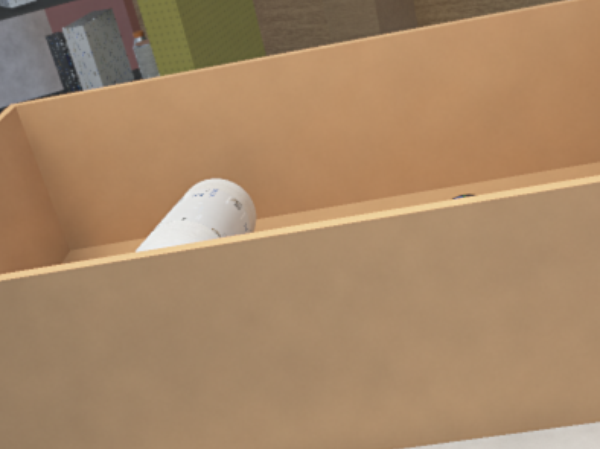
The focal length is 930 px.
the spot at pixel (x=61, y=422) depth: 0.623 metres
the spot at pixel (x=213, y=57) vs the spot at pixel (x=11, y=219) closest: the spot at pixel (x=11, y=219)
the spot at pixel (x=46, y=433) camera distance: 0.628 metres
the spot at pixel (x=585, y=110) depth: 0.900 metres
